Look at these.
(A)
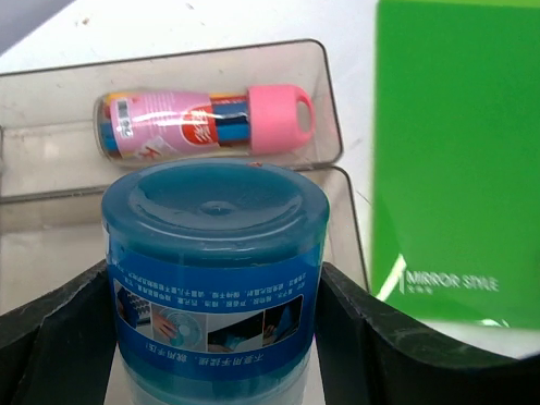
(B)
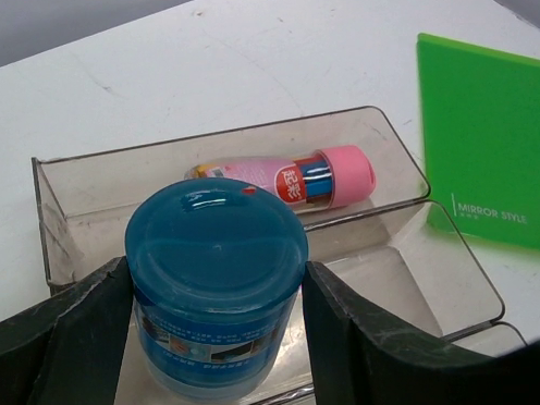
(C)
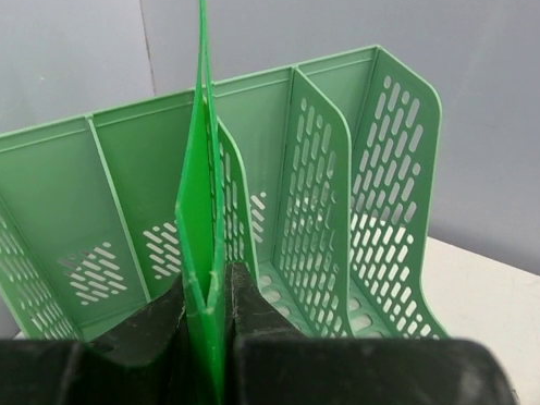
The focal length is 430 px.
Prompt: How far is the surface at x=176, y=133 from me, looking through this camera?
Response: Approximately 31.8 cm

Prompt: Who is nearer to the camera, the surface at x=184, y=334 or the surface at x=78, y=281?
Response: The surface at x=184, y=334

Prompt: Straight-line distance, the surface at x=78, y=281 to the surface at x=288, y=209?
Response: Approximately 20.8 cm

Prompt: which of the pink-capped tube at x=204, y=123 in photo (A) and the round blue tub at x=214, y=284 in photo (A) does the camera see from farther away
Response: The pink-capped tube

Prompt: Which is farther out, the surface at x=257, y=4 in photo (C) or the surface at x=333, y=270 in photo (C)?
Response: The surface at x=257, y=4 in photo (C)

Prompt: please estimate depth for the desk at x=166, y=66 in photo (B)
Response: Approximately 37.7 cm

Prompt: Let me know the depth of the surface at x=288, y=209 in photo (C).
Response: Approximately 41.9 cm

